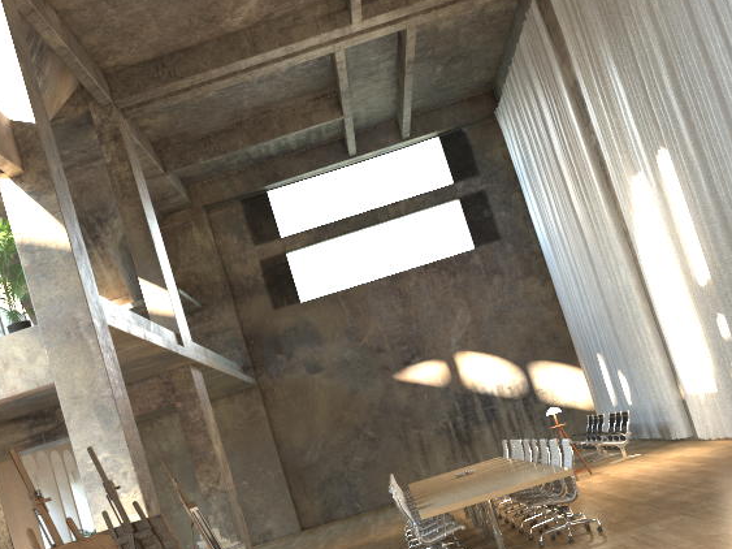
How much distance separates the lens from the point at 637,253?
20015mm

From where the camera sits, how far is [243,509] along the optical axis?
28.6m

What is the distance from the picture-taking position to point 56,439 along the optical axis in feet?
65.0

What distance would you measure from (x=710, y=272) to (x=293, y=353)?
14808mm

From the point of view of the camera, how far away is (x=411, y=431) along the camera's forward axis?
29.1 metres

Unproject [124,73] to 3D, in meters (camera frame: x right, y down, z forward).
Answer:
(-4.39, -3.64, 20.73)

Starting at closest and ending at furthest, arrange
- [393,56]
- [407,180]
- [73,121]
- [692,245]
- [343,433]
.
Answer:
1. [692,245]
2. [73,121]
3. [393,56]
4. [343,433]
5. [407,180]

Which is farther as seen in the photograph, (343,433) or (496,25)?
(343,433)

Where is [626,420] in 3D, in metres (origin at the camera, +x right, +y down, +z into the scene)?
(4.69, 2.66, 20.94)

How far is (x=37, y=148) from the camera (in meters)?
13.0

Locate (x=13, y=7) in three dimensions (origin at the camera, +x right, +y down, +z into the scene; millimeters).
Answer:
(-4281, -3241, 13830)

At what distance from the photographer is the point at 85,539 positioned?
6049 millimetres

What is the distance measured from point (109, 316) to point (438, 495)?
4.54 metres

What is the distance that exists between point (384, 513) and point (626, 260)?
28.3ft

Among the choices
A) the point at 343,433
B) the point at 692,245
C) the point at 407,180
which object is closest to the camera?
the point at 692,245

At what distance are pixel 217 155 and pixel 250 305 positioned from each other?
5031mm

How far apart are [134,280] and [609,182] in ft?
40.5

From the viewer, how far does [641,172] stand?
18.4m

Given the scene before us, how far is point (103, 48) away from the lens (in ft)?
64.3

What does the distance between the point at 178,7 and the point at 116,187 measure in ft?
11.4

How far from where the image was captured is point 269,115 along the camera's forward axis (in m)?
26.1

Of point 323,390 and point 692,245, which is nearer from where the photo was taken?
point 692,245
